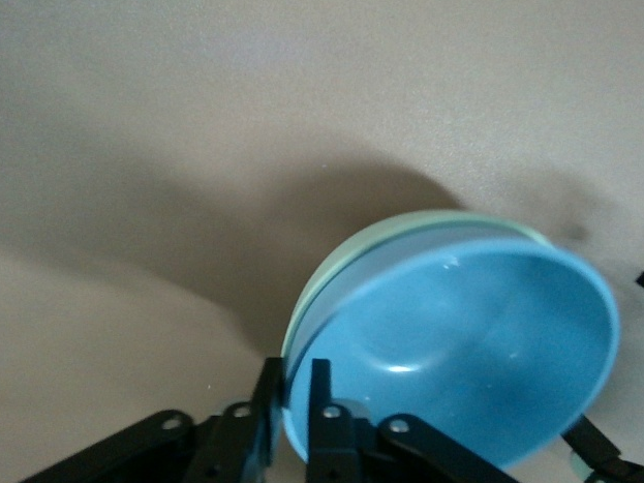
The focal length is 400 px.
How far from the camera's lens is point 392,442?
104 millimetres

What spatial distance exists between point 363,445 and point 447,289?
0.310 ft

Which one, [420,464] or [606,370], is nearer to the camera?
[420,464]

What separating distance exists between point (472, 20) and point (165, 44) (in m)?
0.13

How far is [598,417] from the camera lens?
27.1 centimetres

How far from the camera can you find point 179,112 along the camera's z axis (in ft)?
0.58

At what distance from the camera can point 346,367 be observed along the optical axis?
18.9 cm

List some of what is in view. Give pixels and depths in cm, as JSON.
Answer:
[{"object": "green bowl", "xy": [340, 268], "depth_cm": 16.1}, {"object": "blue bowl", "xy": [454, 345], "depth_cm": 19.3}]

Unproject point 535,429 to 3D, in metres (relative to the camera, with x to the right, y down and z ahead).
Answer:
(0.090, 0.080, 0.167)

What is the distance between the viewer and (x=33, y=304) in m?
0.21

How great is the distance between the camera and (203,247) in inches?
7.96

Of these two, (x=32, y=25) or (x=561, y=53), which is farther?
(x=561, y=53)

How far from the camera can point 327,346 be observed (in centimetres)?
18.3

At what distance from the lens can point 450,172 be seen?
7.82 inches

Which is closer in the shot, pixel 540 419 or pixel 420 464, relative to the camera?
pixel 420 464

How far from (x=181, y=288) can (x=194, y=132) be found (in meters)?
0.08

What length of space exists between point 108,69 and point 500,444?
0.769ft

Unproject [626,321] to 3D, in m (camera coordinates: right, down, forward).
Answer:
(0.187, 0.049, 0.243)
